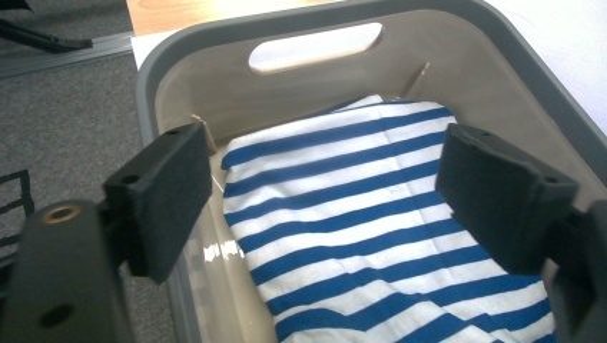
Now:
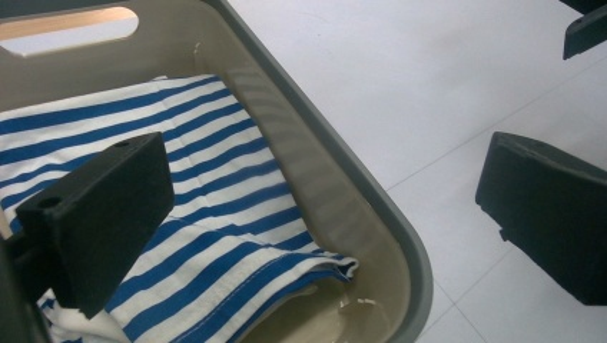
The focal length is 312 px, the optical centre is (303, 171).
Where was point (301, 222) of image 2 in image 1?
[551, 317]
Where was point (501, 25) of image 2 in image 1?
out of view
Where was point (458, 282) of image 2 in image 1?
out of view
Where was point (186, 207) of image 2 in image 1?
[429, 281]
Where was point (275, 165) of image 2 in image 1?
hidden
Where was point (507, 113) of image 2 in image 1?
out of view
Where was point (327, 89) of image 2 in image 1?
hidden
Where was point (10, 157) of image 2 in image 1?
[243, 189]
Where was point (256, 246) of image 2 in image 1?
out of view
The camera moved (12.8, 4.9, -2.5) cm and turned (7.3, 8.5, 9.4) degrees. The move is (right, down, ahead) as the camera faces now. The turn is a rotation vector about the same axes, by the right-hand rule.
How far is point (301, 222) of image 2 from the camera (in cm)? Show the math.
Same point in image 1: (551, 317)
Lens distortion: small
Corrected for the turn = (551, 317) rotated by (-7.3, -8.5, -9.4) degrees = (516, 312)
Shift in x = 516 − 301 = 215 px
Pixels from centre = 516 − 303 = 213 px
Depth = (focal length × move right − pixels from centre × move ahead) ÷ shift = (312 × 12.8 − 213 × (-2.5)) ÷ 215 = (3993.6 − (-532.5)) ÷ 215 = 4526.1 ÷ 215 = 21.1 cm
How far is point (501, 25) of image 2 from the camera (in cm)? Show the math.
Same point in image 1: out of view, so can't triangulate
Depth by eye ≈ 44.6 cm
